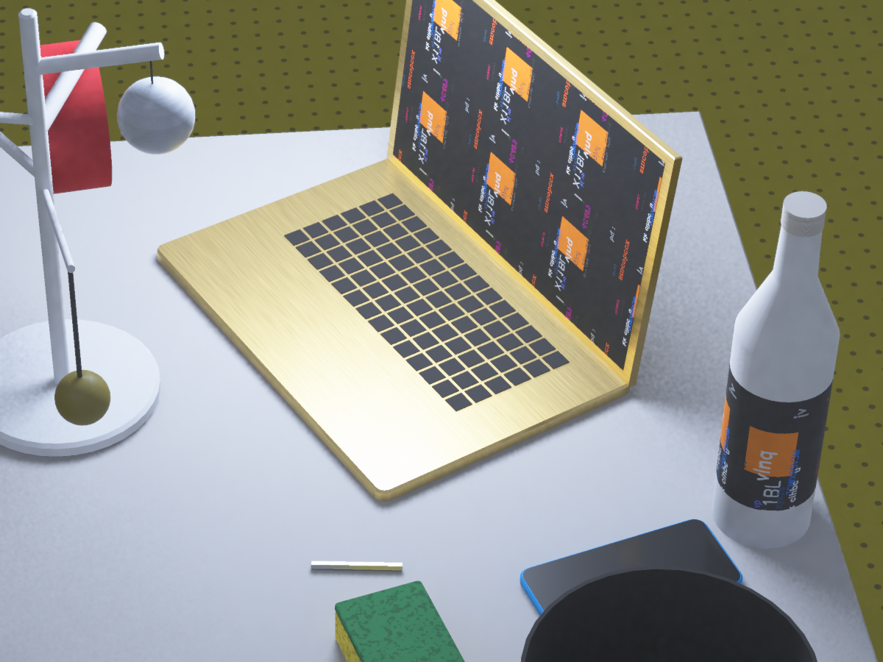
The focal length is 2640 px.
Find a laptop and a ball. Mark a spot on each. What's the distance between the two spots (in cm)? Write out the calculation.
Laptop: at (452, 259), depth ≈ 223.7 cm
Ball: at (156, 115), depth ≈ 190.3 cm
Offset in the image plane ≈ 23.5 cm
Depth offset = 223.7 - 190.3 = 33.4 cm
Straight-line distance = √(offset in the image plane² + depth offset²) = √(23.5² + 33.4²) = 40.8 cm
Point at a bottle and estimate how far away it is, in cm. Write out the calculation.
Position in the image: (778, 391)
Opposite edges: (730, 361), (832, 377)
Size in the image = √((832 - 730)² + (377 - 361)²) = 103 px
True size ≈ 7.5 cm
Distance from the camera = focal length × true size / size in the image = 2640 × 7.5 / 103 = 192.2 cm
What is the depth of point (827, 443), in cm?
347.5
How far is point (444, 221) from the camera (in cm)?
227.7
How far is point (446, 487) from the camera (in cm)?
204.5
